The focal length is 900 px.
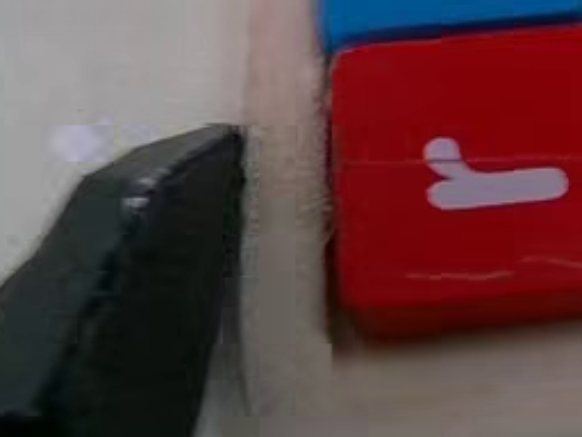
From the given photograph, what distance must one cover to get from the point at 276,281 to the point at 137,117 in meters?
0.027

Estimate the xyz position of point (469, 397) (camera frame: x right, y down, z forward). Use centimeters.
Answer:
(1.7, 1.7, 8.8)

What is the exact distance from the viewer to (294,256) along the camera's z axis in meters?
0.096

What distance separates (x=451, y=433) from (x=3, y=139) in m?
0.061

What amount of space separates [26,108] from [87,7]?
0.61 inches

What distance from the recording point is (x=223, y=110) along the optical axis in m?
0.109

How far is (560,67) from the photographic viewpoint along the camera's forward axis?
0.092 m

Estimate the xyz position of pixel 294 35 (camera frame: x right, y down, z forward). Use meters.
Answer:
(0.000, -0.022, 0.108)

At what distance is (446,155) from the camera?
0.292 ft

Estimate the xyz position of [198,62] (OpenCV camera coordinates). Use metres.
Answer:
(-0.011, -0.019, 0.110)

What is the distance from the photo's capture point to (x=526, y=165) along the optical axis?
0.087 meters

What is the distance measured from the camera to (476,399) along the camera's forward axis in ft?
0.288

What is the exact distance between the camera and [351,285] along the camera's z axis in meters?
0.084

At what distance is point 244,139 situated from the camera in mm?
105

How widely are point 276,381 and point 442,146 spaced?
28 millimetres

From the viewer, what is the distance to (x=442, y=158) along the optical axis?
0.292 feet

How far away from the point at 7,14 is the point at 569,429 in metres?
0.085
